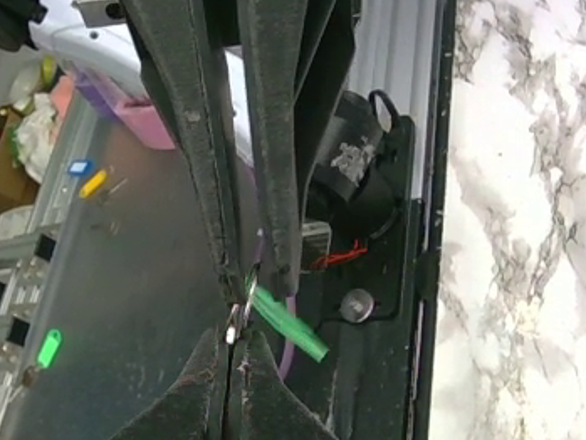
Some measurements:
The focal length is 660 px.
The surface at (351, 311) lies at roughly 21.9in from the camera.
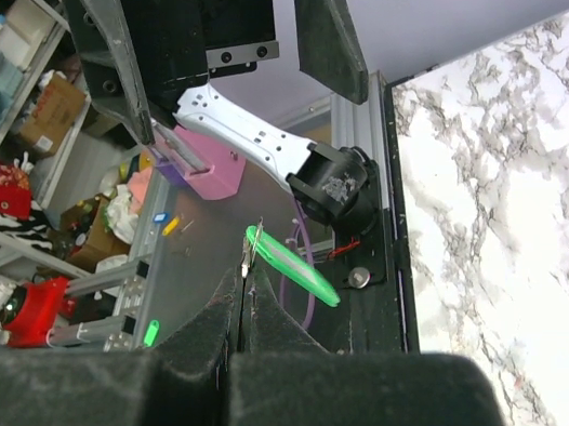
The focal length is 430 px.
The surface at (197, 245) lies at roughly 31.6in from the camera.
